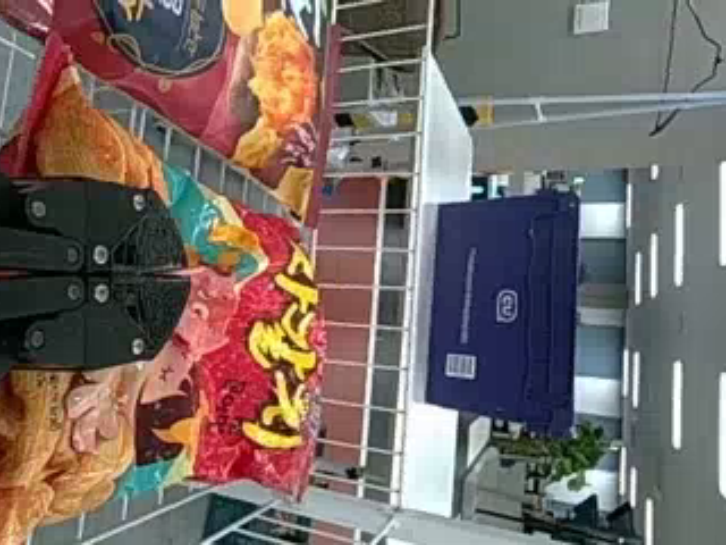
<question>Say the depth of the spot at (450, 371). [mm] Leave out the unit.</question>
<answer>1157</answer>
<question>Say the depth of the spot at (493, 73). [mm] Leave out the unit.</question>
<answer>2059</answer>
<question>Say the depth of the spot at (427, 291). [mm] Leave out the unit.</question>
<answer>1183</answer>
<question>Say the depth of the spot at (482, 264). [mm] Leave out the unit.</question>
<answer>1166</answer>
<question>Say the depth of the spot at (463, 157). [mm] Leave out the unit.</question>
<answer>1486</answer>
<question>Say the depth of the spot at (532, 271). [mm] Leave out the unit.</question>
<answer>1110</answer>
